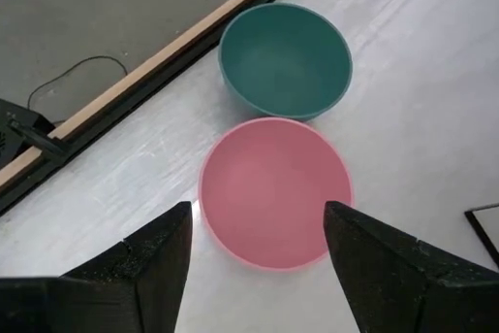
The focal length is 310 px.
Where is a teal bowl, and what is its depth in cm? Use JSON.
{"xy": [287, 59], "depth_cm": 40.8}
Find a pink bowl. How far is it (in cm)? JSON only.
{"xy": [274, 192], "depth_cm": 36.3}
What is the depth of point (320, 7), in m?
0.48
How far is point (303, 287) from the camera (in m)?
0.35
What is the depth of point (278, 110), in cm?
39.6
